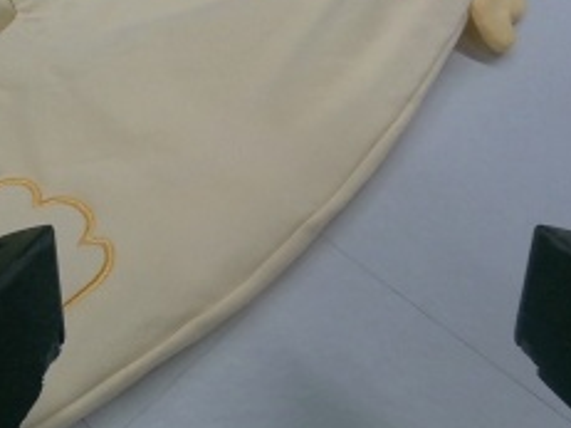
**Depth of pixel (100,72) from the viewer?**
Roughly 204mm.

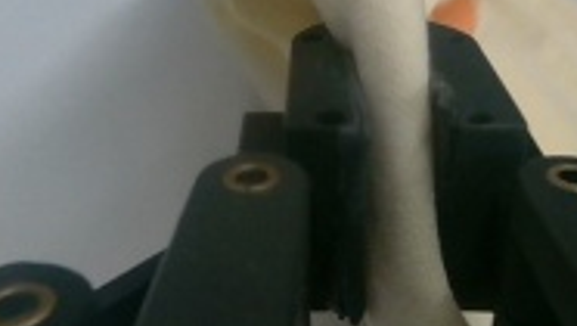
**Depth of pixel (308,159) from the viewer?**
Roughly 89mm.

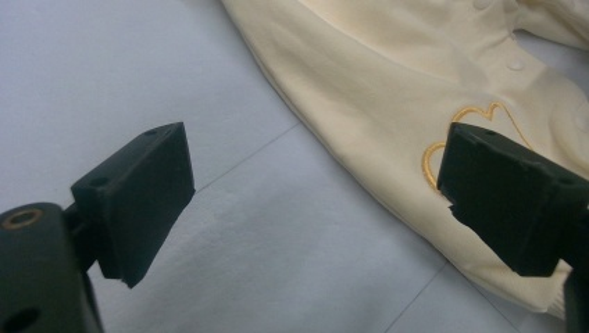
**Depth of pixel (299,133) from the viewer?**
Roughly 152mm.

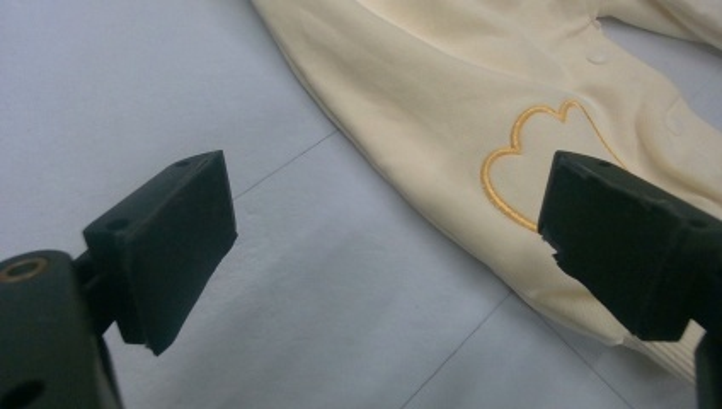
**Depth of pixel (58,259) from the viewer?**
Roughly 62mm.

